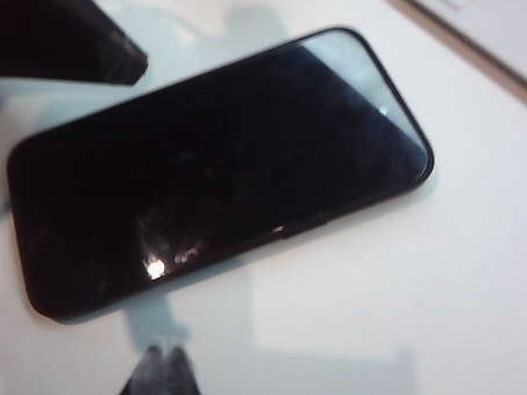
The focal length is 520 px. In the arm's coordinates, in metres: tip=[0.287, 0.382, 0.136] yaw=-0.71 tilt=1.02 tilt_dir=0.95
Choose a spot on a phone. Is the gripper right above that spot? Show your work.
Phone: pixel (208, 168)
Where the gripper would land: (230, 383)
Offset right in the image ~ -0.008 m
Offset up in the image ~ 0.078 m
Image right, in the arm's axes = (cos(yaw), sin(yaw)) = (cos(-0.71), sin(-0.71)) = (0.758, -0.652)
Image up, in the arm's axes = (-sin(yaw), cos(yaw)) = (0.652, 0.758)
Move = offset right * image right + offset up * image up = -0.008 * (0.758, -0.652) + 0.078 * (0.652, 0.758) = (0.045, 0.064) m
Target = tip + move = (0.287, 0.382) + (0.045, 0.064) = (0.332, 0.446) m
Distance to move = sqrt(0.045**2 + 0.064**2) = 0.078 m
Lined up (within 0.02 m)? 0.078 >= 0.02, so no
